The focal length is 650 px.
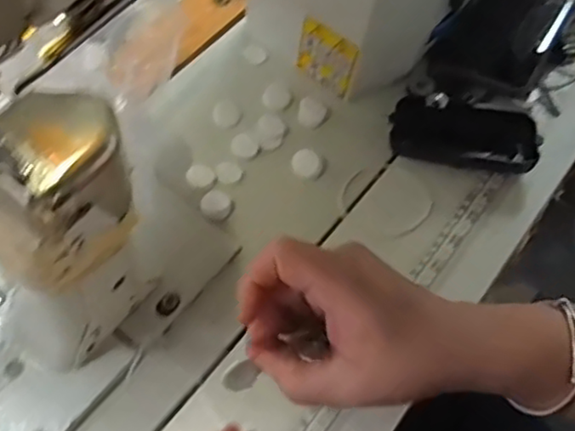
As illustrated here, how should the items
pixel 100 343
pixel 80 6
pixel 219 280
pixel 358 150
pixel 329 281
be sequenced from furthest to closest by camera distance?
pixel 358 150, pixel 219 280, pixel 100 343, pixel 329 281, pixel 80 6

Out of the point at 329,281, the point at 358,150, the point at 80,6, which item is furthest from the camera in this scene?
the point at 358,150

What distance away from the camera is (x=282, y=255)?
0.300 m

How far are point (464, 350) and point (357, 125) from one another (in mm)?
254

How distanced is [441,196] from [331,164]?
0.087 metres

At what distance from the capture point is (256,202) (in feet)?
1.561

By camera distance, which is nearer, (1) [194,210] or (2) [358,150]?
(1) [194,210]

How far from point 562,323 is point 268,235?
203 millimetres

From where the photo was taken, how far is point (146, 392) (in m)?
0.407

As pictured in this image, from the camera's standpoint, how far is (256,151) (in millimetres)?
497

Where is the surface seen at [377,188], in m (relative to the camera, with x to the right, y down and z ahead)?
(0.067, -0.020, 0.487)

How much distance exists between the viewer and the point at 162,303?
42.2cm

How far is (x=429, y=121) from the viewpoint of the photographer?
1.691ft

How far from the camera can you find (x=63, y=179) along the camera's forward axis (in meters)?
0.275

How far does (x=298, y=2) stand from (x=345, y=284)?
277mm

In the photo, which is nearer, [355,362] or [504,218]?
[355,362]

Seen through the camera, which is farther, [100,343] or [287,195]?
[287,195]

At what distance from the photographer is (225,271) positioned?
0.450 meters

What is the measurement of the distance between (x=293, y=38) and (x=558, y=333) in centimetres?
30.9

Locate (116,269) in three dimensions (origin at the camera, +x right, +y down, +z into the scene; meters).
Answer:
(-0.097, 0.031, 0.368)

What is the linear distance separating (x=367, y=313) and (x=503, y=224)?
22.0 centimetres

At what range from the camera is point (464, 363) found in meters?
0.313

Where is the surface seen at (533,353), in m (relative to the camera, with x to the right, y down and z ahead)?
(0.125, 0.070, 0.327)
